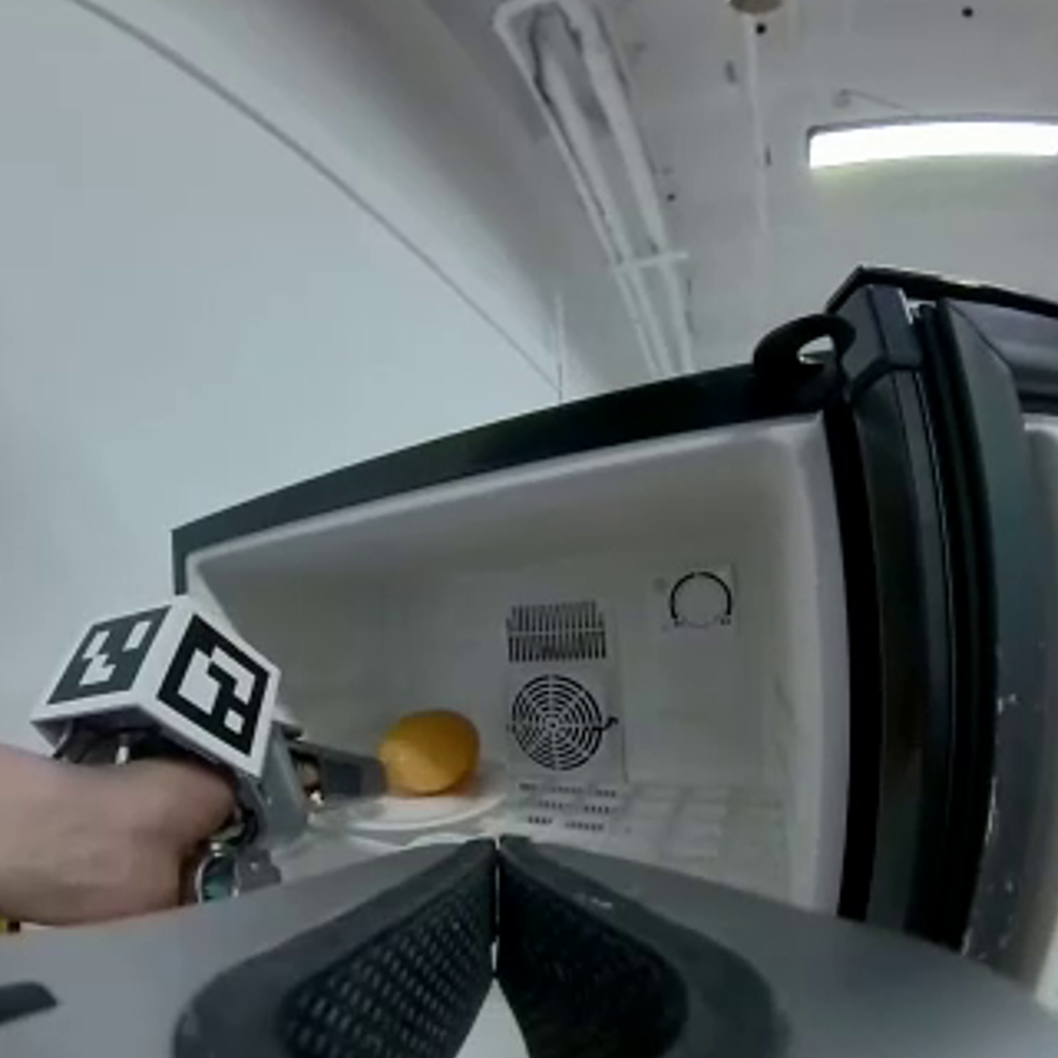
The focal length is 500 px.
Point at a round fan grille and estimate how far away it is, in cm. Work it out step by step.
Location: (553, 719)
Endpoints: (522, 687), (590, 755)
Apparent span = √((590 - 522)² + (755 - 687)²) = 96 px
Actual span ≈ 7.6 cm
Distance = focal length · actual span / apparent span = 500 · 7.6 / 96 = 39.6 cm
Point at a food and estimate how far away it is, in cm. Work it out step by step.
Location: (428, 752)
Endpoints: (378, 753), (477, 753)
Apparent span = 477 - 378 = 99 px
Actual span ≈ 7.1 cm
Distance = focal length · actual span / apparent span = 500 · 7.1 / 99 = 35.9 cm
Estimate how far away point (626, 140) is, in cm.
135.2
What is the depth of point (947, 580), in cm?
9.1
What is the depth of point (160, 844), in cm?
16.1
